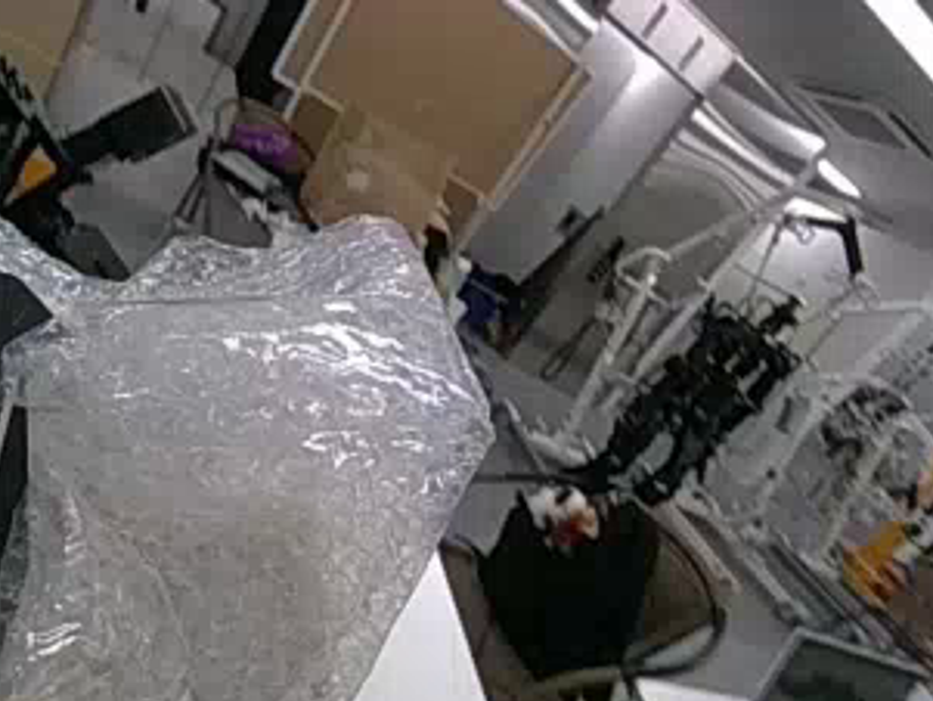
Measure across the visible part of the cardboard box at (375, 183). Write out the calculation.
Actual span ≈ 36.8 cm
Edge pixels: (318, 155), (432, 212)
Span in the image = √((432 − 318)² + (212 − 155)²) = 127 px
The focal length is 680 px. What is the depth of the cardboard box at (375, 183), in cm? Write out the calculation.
Distance from the camera = focal length × actual span ÷ span in the image = 680 × 36.8 ÷ 127 = 197.0 cm
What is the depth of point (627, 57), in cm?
514.1
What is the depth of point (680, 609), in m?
1.408
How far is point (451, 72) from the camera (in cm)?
340.7
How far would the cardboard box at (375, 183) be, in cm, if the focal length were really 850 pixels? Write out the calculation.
Distance from the camera = focal length × actual span ÷ span in the image = 850 × 36.8 ÷ 127 = 246.3 cm
